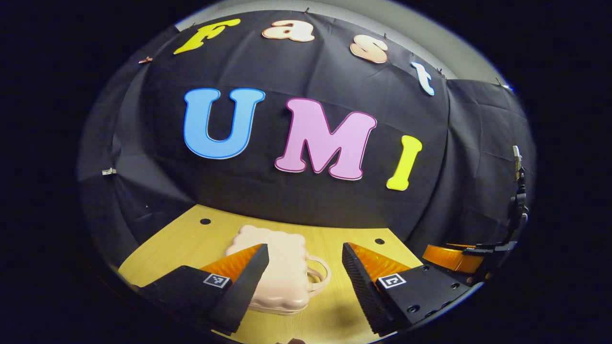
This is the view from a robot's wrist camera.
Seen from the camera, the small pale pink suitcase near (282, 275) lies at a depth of 28.8cm.
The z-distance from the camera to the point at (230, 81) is 45.4cm.
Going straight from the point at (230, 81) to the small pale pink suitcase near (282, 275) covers 74.6cm.
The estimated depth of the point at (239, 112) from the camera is 50.4cm.
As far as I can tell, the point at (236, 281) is 7.8cm from the camera.
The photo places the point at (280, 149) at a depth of 58.3cm.
